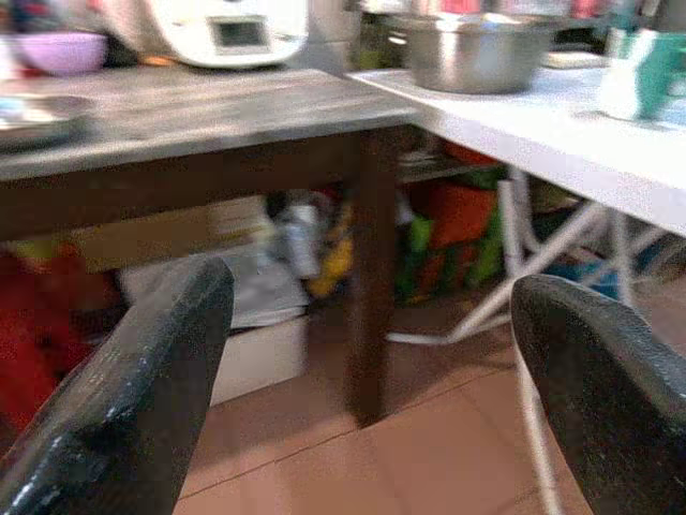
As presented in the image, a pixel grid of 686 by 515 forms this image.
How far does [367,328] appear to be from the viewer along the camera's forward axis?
831 mm

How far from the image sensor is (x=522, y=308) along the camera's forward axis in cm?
9.8

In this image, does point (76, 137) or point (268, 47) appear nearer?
point (76, 137)

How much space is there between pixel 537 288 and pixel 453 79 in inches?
26.40

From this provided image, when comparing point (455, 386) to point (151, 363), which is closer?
point (151, 363)

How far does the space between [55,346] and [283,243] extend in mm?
540

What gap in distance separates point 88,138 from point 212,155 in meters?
0.15

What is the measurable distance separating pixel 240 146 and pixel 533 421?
2.525 feet

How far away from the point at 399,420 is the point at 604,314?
102.6 cm

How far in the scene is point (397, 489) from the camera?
34.84 inches

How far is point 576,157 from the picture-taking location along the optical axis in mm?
452

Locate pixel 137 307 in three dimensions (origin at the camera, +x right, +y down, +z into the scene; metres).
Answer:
(-0.036, 0.009, 0.073)

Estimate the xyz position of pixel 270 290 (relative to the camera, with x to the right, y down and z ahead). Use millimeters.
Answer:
(-179, 86, 1000)

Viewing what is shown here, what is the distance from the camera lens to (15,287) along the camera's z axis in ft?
2.51

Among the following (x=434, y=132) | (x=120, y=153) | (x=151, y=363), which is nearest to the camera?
(x=151, y=363)

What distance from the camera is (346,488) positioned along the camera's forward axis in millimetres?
889

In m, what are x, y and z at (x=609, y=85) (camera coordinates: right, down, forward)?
(0.319, -0.204, 0.534)

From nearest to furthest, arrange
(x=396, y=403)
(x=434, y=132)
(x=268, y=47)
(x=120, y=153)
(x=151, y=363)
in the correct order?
(x=151, y=363)
(x=120, y=153)
(x=434, y=132)
(x=268, y=47)
(x=396, y=403)

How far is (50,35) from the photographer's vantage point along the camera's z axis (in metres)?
0.87

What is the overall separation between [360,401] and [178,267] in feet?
3.03

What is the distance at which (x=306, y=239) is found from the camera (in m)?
1.07

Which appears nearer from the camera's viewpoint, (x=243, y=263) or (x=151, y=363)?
(x=151, y=363)

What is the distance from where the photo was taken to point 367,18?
978mm
